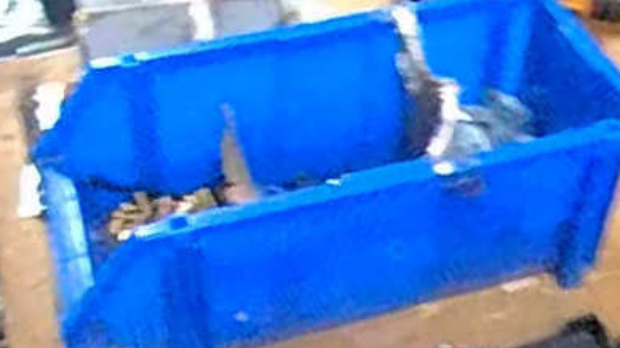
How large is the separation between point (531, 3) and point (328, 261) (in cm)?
29.3

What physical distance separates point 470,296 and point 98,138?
0.333 meters

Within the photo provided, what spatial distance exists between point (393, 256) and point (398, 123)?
0.150m

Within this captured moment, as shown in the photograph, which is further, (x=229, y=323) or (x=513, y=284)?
(x=513, y=284)

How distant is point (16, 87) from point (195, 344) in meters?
0.368

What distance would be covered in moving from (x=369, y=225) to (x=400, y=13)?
7.44 inches

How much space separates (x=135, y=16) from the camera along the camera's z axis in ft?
3.150

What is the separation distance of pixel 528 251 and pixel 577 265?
1.96 inches

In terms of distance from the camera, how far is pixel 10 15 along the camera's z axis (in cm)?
209.3

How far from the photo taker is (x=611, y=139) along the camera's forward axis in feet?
2.289

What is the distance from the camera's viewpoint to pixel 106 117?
0.775 m

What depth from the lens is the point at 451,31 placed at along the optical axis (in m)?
0.800

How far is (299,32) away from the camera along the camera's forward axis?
781 millimetres

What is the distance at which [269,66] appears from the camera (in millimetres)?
790

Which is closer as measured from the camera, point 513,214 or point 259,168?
point 513,214

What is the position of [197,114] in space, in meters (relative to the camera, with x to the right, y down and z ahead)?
(-0.093, -0.050, 0.801)

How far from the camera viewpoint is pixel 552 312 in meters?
0.800

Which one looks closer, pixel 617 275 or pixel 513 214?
pixel 513 214

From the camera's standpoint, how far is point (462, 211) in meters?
0.713

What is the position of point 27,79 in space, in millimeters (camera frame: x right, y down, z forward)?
(-284, -96, 976)

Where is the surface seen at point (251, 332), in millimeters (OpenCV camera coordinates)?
(-46, 125, 765)
